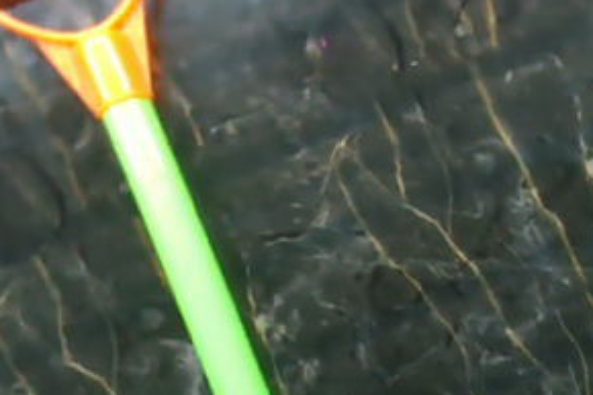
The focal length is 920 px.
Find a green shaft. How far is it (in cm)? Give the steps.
Location: (160, 193)
Edge pixels: (185, 321), (232, 302)
Apparent span = √((232 − 185)² + (321 − 302)²) = 51 px
True span ≈ 1.9 cm
Distance = focal length × true span ÷ apparent span = 920 × 1.9 ÷ 51 = 34.3 cm
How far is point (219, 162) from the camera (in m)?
0.363
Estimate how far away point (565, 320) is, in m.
0.370
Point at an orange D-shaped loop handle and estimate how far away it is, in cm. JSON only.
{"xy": [97, 54], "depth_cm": 34.3}
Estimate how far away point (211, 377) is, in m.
0.343
